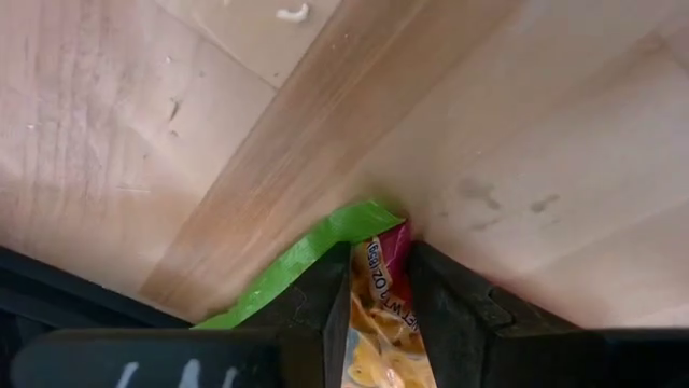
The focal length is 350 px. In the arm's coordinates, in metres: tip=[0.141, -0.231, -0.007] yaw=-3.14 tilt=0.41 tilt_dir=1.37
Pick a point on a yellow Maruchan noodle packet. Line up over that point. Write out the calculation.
Yellow Maruchan noodle packet: pixel (385, 360)
Going straight down, the gripper lands at: (379, 257)
Offset right in the picture ≈ 0.004 m
Offset up in the picture ≈ -0.021 m
Picture right, in the arm's axes = (cos(yaw), sin(yaw)) = (cos(-3.14), sin(-3.14)) = (-1.000, -0.002)
Picture up, in the arm's axes = (-sin(yaw), cos(yaw)) = (0.002, -1.000)
Move = offset right · picture right + offset up · picture up = 0.004 · (-1.000, -0.002) + (-0.021) · (0.002, -1.000) = (-0.004, 0.021) m
Goal = tip + move = (0.141, -0.231) + (-0.004, 0.021) = (0.137, -0.210) m
Distance to move = √((-0.004)² + 0.021²) = 0.021 m
Lined up before the move (within 0.02 m)? 0.021 ≥ 0.02, so no
